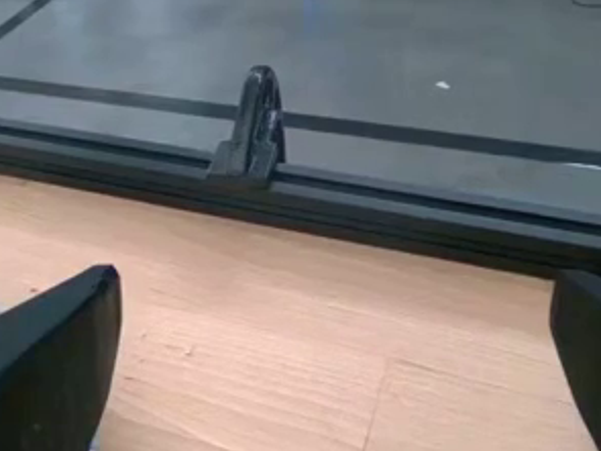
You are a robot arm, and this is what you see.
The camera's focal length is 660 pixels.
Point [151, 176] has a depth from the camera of 29 centimeters.
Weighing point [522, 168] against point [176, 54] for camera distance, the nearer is point [522, 168].
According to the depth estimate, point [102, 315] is 10 centimeters from the camera.
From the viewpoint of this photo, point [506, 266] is 26 centimeters away.
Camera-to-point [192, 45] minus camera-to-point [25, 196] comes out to 179 centimeters.
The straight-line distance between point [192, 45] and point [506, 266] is 198 centimeters.
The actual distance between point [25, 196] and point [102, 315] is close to 23 centimeters.
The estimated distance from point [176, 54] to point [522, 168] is 112 centimeters.
